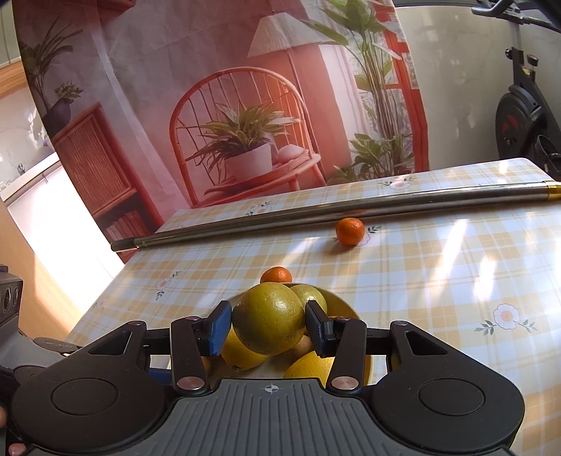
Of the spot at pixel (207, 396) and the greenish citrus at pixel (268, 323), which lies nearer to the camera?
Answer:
The spot at pixel (207, 396) is nearer.
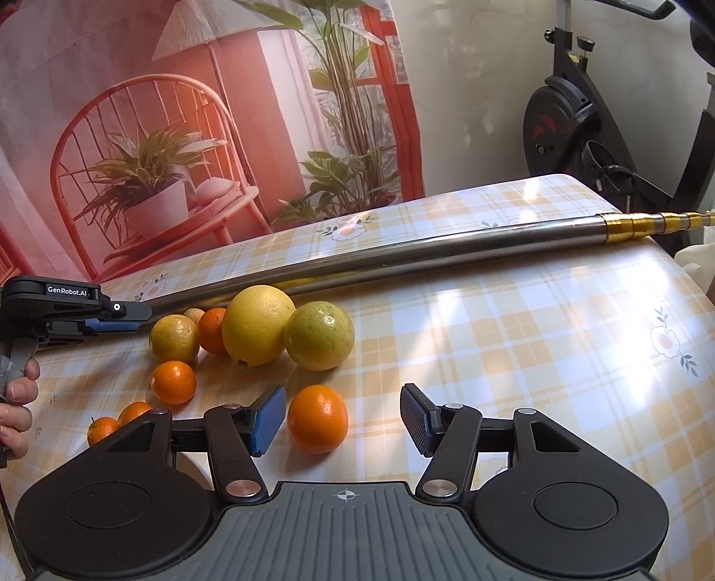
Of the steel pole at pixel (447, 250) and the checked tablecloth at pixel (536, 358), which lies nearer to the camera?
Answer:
The checked tablecloth is nearer.
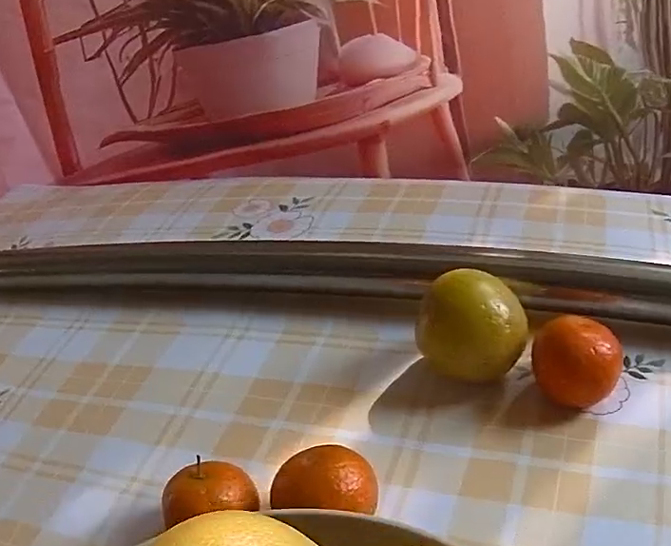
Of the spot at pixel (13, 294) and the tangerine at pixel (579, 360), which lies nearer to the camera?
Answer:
The tangerine at pixel (579, 360) is nearer.
